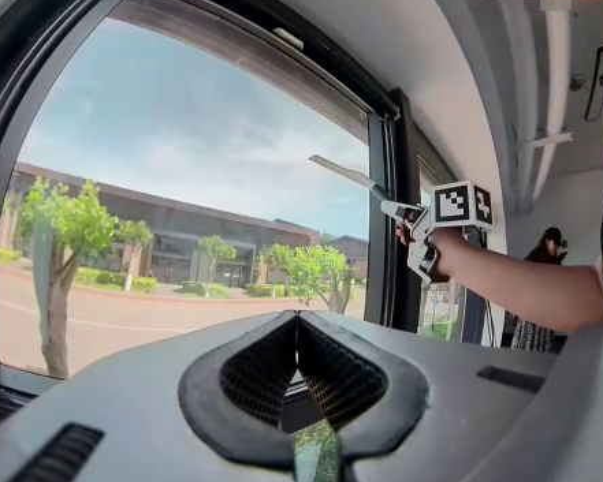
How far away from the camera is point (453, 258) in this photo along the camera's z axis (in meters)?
0.287

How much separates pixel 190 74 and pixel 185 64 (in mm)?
26

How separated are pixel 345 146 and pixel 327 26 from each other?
358mm

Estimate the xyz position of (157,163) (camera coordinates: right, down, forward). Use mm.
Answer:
(-238, -123, 282)

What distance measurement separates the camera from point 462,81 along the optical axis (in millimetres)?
473

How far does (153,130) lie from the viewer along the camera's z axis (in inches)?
10.62

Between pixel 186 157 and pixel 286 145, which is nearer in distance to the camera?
pixel 186 157

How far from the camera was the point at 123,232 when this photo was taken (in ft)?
0.846

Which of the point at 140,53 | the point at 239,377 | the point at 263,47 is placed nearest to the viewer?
the point at 239,377

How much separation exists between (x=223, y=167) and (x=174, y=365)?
1.180 feet

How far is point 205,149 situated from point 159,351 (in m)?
0.358

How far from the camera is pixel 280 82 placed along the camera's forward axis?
1.378 feet

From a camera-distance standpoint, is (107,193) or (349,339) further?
(107,193)

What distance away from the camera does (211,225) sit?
0.346 metres

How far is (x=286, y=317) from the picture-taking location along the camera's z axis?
0.105m

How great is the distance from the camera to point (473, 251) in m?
0.272

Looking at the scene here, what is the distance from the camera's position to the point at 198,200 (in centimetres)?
33.1

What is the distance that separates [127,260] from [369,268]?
565 millimetres

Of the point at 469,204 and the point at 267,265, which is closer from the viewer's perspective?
the point at 469,204

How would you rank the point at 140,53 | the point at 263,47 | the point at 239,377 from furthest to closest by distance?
1. the point at 263,47
2. the point at 140,53
3. the point at 239,377

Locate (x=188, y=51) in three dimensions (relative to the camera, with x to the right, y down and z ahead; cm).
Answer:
(-23.2, -37.9, 27.9)

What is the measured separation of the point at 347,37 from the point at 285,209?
0.540 metres

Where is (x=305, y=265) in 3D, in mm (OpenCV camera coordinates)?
(9, 57, 475)
